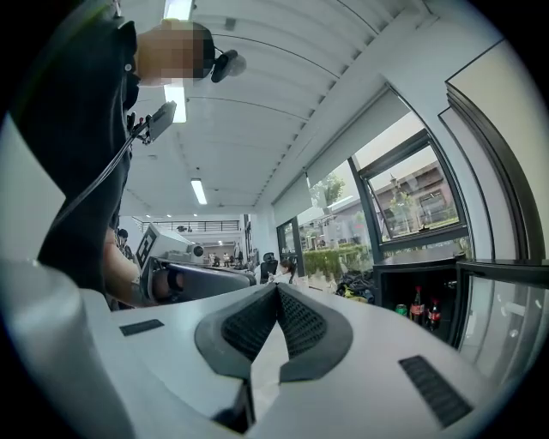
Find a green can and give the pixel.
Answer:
(401, 309)

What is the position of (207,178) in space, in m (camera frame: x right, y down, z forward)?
(-1.504, -0.917, 2.551)

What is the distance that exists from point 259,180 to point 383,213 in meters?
2.536

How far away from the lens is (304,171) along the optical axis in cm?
220.4

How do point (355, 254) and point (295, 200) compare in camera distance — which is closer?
point (355, 254)

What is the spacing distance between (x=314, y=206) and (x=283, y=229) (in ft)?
4.162

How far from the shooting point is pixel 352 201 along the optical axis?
149.3 cm

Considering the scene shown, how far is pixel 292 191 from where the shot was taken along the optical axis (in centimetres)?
263.3

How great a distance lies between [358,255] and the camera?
142.6 centimetres

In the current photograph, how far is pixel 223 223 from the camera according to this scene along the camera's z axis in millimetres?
4301

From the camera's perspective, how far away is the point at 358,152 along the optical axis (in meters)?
1.286

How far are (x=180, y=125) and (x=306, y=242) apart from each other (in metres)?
2.744

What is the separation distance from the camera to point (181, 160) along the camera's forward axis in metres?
1.757

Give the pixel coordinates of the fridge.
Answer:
(420, 287)

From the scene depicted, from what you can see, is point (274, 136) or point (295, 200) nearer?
point (274, 136)

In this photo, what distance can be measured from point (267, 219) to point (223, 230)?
1.766m

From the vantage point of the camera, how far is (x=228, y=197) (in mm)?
3539

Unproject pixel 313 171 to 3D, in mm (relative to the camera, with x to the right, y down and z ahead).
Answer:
(598, -795, 1985)

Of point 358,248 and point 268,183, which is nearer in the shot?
point 358,248
